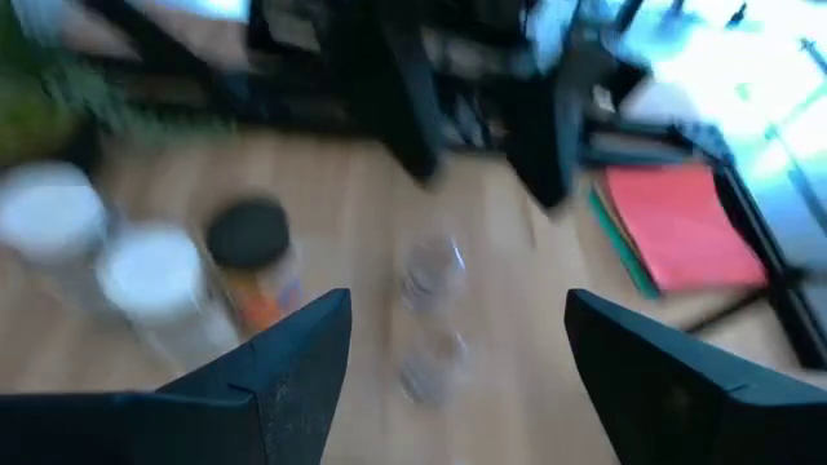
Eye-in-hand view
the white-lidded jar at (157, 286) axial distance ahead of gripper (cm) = 8.9
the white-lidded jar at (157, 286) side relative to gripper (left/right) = left
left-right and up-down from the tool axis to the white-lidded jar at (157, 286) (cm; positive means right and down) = -14.2, 4.1
